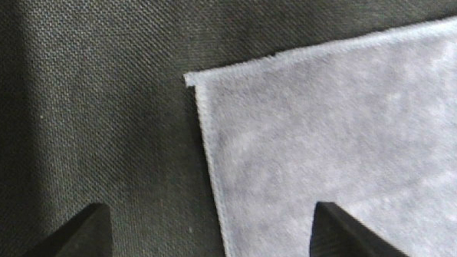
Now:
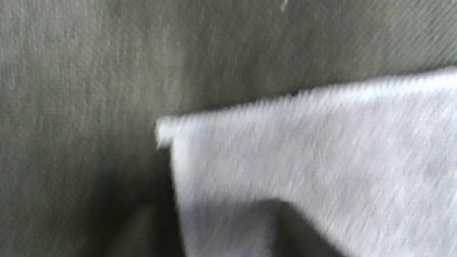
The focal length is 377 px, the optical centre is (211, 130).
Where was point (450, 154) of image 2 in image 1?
[379, 91]
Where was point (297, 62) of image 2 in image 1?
[274, 33]
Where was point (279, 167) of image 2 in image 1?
[264, 103]
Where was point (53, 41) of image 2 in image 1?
[115, 24]
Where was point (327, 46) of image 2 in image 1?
[293, 21]
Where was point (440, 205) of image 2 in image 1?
[373, 126]
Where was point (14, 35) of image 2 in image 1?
[91, 21]
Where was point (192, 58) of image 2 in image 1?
[205, 32]
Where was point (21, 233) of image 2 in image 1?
[98, 151]
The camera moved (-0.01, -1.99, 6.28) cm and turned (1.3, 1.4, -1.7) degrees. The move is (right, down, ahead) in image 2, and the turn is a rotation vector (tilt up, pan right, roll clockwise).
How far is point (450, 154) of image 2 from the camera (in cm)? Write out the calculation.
Match in image 1: (379, 91)
Lens distortion: small
With the camera's turn undone = (379, 91) rotated by (-1.3, -1.4, 1.7) degrees = (369, 105)
Disparity in x = 369 - 450 = -81 px
Pixels from centre = 369 - 211 = 158 px
Depth = (focal length * move right - pixels from centre * move ahead) / disparity = (377 * (-0.01) - 158 * 6.28) / (-81) = (-3.77 - 992.24) / (-81) = -996.01 / (-81) = 12.3 cm
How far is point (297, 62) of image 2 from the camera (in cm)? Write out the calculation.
Match in image 1: (274, 33)
Lens distortion: small
With the camera's turn undone = (274, 33) rotated by (-1.3, -1.4, 1.7) degrees = (267, 44)
Disparity in x = 267 - 297 = -30 px
Pixels from centre = 267 - 211 = 56 px
Depth = (focal length * move right - pixels from centre * move ahead) / disparity = (377 * (-0.01) - 56 * 6.28) / (-30) = (-3.77 - 351.68) / (-30) = -355.45 / (-30) = 11.8 cm
